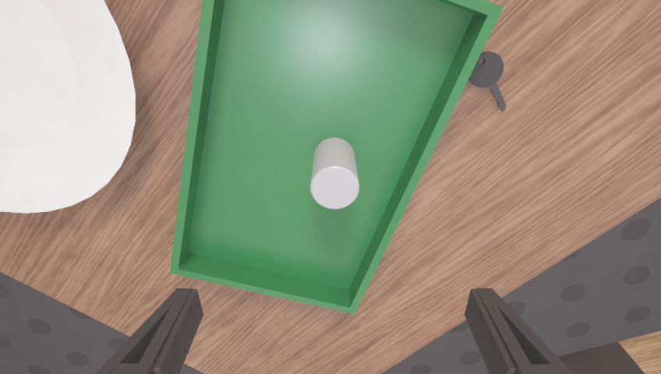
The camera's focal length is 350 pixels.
how far away is the tray at x=297, y=103 from the camera in this shot
Roughly is fine.
The picture puts the tray at x=297, y=103 at a depth of 25 centimetres.
Estimate depth: the key at x=489, y=75. Roughly is fine.
Measured from the camera, the key at x=489, y=75 is 25 centimetres away.
the point at x=345, y=214 or the cylinder at x=334, y=174 nearer to camera
Between the point at x=345, y=214 and the cylinder at x=334, y=174, the one that comes first in depth is the cylinder at x=334, y=174.
please estimate depth for the point at x=405, y=205
Roughly is fine.
The point at x=405, y=205 sits 27 centimetres from the camera.
